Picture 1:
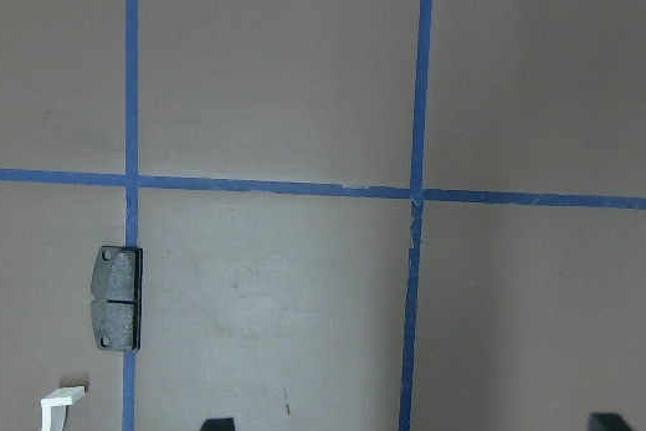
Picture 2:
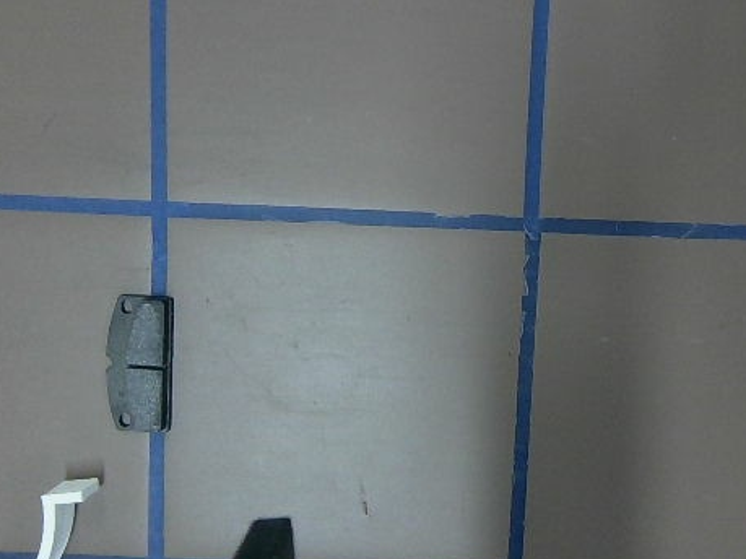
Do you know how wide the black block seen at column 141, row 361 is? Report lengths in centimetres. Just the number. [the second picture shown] 4.1
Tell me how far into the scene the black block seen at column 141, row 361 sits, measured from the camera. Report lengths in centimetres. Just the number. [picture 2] 49.2
